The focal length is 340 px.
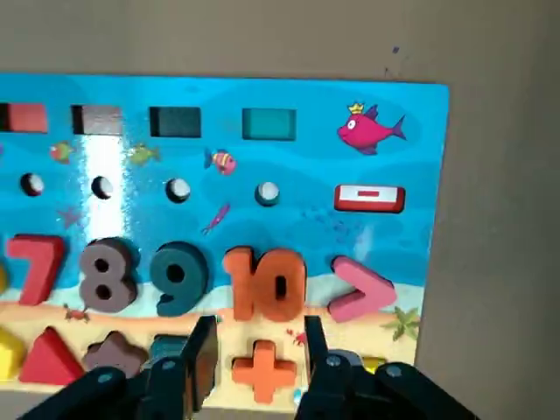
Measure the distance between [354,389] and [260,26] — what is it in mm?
149

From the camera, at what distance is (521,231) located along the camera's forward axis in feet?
0.541

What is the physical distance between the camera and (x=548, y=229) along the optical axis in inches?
6.45

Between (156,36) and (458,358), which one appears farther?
(458,358)

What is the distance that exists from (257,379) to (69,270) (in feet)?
0.384

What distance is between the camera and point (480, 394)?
0.186m

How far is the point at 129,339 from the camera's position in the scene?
18.9cm

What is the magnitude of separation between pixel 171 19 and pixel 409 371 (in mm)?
170

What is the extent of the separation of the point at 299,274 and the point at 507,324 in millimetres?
113

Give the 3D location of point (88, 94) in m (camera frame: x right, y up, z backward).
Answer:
(-0.091, 0.056, -0.160)

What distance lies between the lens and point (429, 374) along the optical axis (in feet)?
0.609

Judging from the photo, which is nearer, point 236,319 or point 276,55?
point 276,55

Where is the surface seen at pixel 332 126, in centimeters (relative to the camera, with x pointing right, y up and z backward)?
(2.4, 3.9, -15.6)

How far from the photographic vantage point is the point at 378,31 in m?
0.150

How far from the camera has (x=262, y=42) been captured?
0.153 meters

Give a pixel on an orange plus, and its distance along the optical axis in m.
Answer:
[261,370], 0.181 m

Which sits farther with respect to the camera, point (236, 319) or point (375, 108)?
point (236, 319)

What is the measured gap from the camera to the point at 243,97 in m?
0.156
